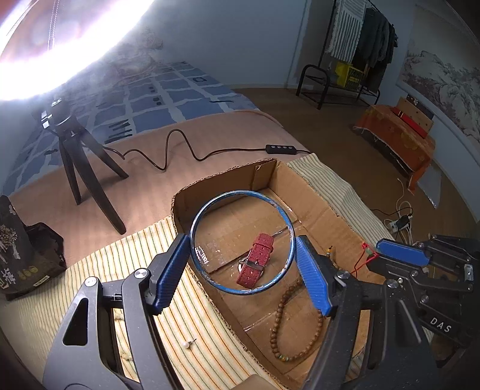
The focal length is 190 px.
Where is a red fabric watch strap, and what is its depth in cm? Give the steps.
Pixel: (262, 247)
Opposite edges: (247, 256), (265, 265)
Span in pixels = sqrt((265 - 247)^2 + (265 - 256)^2) = 20 px
Physical span ≈ 1.9 cm
Distance from the camera = focal length * physical span / span in pixels = 190 * 1.9 / 20 = 18.1 cm
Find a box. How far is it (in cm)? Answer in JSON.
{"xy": [227, 232], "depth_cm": 24.1}
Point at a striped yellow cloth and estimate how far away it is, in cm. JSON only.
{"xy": [214, 347], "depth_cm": 14.6}
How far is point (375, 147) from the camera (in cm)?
121.5
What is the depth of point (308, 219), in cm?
25.3
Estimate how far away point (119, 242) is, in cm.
20.8
